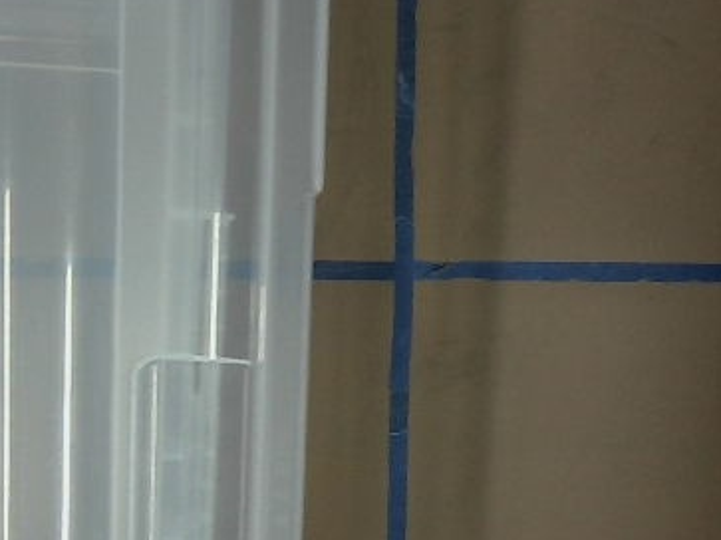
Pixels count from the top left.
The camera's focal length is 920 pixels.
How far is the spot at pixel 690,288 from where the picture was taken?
About 48.6 centimetres
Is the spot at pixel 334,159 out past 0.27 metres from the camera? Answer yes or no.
Yes
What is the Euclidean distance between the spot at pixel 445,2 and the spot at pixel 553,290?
About 15.3 centimetres
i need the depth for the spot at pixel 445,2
About 46.1 centimetres
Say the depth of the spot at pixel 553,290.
About 48.0 centimetres
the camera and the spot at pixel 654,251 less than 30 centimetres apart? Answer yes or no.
No
